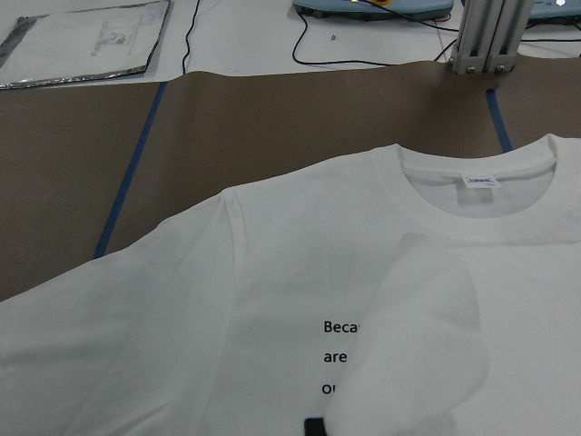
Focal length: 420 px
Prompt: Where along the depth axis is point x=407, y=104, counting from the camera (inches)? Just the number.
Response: 18.8

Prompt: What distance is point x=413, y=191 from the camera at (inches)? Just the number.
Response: 15.8

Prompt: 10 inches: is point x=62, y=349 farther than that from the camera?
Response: Yep

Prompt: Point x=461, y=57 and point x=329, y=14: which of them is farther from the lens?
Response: point x=329, y=14

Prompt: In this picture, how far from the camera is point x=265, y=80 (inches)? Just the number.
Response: 21.0

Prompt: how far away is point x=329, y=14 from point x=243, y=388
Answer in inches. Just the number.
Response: 28.2

